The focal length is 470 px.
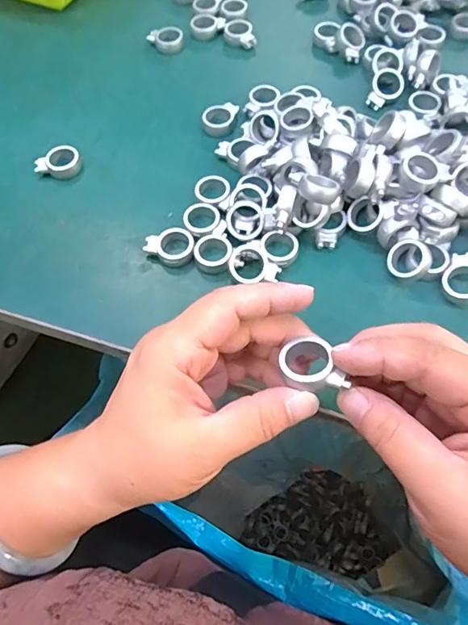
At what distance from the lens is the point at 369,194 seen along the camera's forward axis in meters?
0.304

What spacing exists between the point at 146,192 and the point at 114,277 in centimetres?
7.5

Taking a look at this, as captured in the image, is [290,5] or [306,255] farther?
[290,5]

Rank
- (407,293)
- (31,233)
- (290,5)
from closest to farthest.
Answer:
(407,293), (31,233), (290,5)

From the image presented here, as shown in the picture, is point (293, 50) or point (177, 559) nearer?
point (177, 559)

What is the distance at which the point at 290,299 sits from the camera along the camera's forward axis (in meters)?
0.209

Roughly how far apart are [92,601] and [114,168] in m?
0.290

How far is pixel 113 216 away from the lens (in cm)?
33.9

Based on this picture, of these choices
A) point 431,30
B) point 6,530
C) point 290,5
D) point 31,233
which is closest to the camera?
point 6,530

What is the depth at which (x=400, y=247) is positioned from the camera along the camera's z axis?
308mm

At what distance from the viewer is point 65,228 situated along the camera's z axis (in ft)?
1.114

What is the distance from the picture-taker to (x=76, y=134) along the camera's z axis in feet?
1.258

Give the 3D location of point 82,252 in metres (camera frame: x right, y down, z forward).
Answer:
(-0.107, -0.042, 0.330)

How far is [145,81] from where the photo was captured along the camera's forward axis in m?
0.411

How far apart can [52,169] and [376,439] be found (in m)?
0.301

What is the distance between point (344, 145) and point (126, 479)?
0.813 ft

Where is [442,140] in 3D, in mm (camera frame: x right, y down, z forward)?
(141, -117, 318)

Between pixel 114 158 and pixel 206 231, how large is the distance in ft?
0.369

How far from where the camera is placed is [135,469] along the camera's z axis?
19.9cm

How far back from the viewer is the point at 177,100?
1.302 feet

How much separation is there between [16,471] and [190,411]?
9.8 centimetres

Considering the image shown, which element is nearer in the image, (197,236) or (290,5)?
(197,236)

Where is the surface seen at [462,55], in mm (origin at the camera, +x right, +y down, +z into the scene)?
(205, -230, 420)
